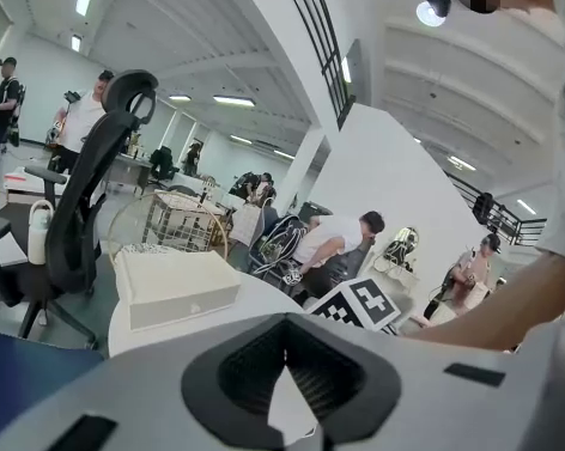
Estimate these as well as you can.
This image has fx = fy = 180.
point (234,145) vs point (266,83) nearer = point (266,83)
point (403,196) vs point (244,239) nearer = point (244,239)
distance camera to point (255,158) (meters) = 5.6
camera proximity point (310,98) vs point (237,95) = point (310,98)
